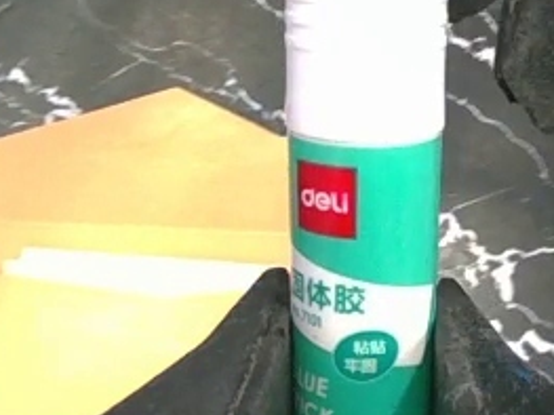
1. Report the depth value at the surface at (458,308). [mm]
123 millimetres.
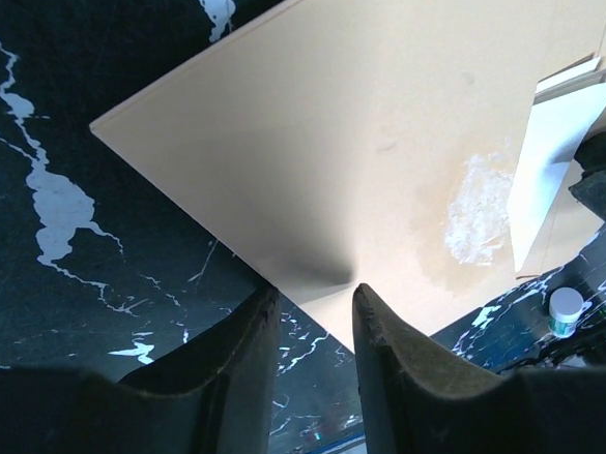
2. Report the depth value at the surface at (471,111). [mm]
111 millimetres.
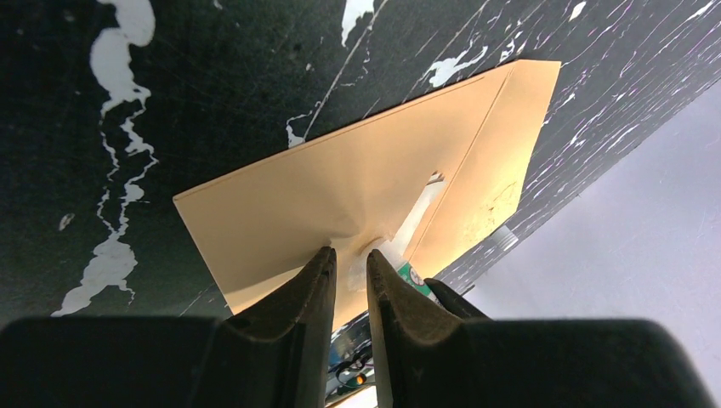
3. Report the depth value at the surface at (346,188). [mm]
115 millimetres.
